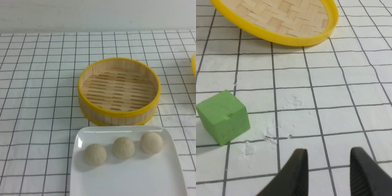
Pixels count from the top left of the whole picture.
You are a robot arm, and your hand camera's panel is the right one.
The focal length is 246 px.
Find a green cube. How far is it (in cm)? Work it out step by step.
Pixel: (222, 117)
Edge pixels: (211, 96), (237, 136)
Apparent size = √((237 - 211)² + (136 - 96)²) = 48 px
Real size ≈ 4.7 cm
Depth = focal length × real size / apparent size = 246 × 4.7 / 48 = 24.1 cm
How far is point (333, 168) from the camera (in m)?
0.238
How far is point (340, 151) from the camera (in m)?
0.252
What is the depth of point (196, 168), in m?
0.227
